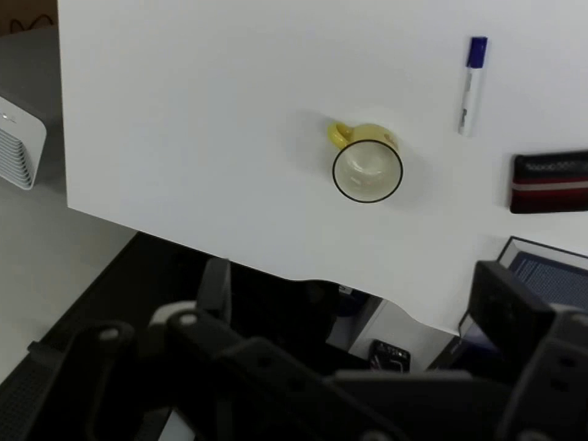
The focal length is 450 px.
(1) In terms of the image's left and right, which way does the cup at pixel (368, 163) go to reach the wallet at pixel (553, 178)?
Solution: right
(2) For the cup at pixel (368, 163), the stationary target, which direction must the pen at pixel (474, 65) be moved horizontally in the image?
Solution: left
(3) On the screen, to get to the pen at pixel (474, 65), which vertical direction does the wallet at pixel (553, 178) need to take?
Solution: up
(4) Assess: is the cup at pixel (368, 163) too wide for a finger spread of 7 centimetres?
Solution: yes
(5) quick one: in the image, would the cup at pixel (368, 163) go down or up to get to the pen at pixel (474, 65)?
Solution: up
